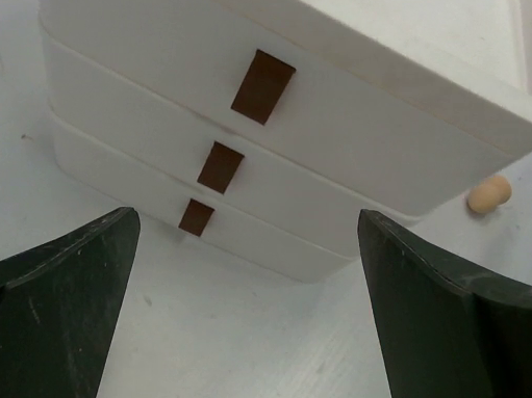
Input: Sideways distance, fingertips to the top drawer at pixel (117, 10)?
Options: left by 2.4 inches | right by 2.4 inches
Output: left by 2.4 inches
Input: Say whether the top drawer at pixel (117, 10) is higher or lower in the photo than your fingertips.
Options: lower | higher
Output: higher
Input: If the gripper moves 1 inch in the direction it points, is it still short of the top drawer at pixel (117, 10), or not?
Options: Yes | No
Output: Yes
